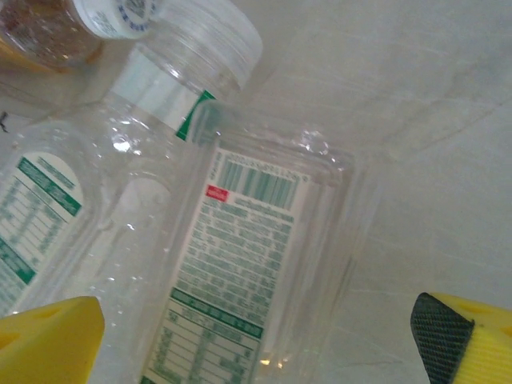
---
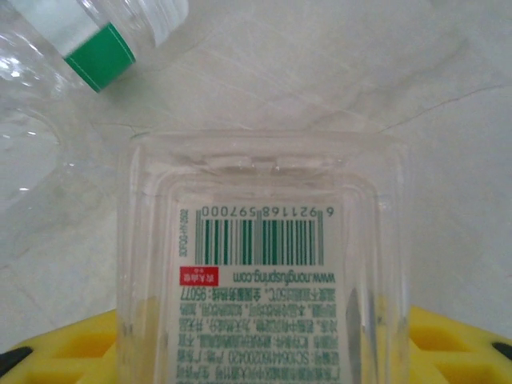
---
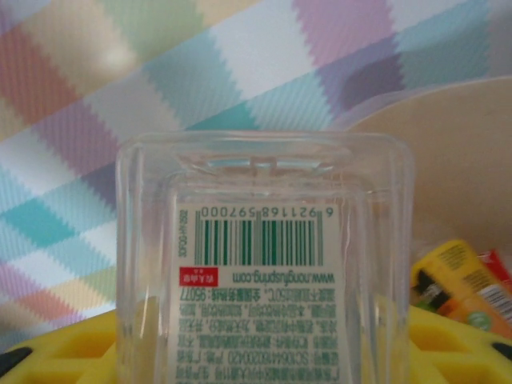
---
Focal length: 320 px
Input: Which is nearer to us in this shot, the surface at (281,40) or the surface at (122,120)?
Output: The surface at (281,40)
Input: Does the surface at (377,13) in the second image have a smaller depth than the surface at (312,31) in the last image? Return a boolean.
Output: True
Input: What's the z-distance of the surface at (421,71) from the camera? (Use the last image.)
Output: 35.1 centimeters
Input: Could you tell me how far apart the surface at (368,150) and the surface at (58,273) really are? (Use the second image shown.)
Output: 13.4 centimeters
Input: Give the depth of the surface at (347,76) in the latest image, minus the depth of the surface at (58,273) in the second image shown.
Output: 23.1 centimeters
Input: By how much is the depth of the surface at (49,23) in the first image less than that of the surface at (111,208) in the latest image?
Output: 34.7 centimeters
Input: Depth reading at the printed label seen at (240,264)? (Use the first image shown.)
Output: 7.8 centimeters
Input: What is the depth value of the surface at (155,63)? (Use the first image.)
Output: 10.5 centimeters
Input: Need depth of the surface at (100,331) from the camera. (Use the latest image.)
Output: 6.9 centimeters
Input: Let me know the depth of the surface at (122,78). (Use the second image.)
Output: 13.4 centimeters
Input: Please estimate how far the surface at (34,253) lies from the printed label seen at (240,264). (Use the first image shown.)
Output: 6.6 centimeters
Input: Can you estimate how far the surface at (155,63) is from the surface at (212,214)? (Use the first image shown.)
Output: 5.9 centimeters
